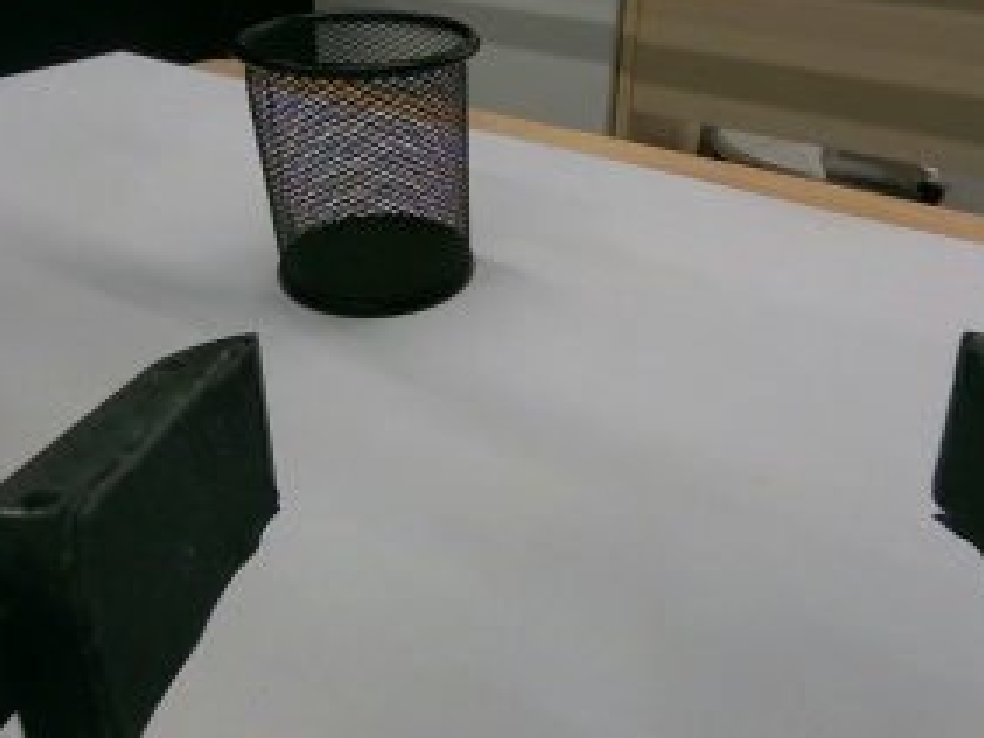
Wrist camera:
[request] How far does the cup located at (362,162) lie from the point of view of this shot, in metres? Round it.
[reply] 0.27 m
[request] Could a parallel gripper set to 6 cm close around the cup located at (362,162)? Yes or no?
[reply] No
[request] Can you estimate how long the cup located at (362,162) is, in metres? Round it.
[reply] 0.13 m
